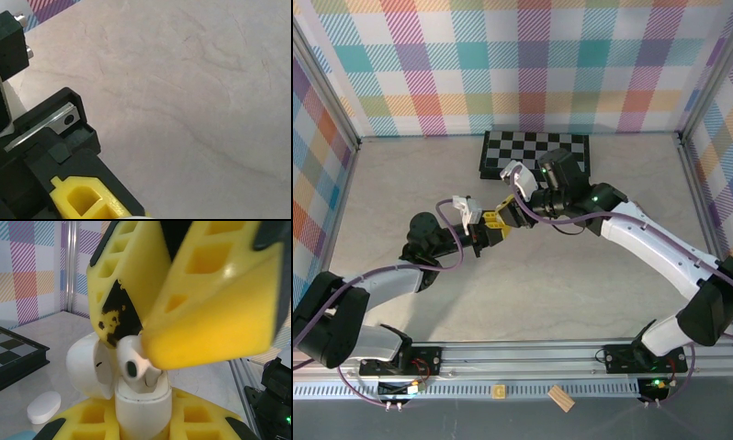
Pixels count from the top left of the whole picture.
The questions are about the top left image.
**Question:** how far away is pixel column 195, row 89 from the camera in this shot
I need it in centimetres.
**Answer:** About 44.8 cm from the camera.

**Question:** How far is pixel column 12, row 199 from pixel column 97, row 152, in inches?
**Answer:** It's about 2.3 in.

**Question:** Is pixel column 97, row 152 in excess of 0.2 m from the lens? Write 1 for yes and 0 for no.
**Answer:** 0

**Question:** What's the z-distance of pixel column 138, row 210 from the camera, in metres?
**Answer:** Its depth is about 0.120 m.

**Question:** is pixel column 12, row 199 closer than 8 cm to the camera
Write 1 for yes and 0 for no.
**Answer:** 0

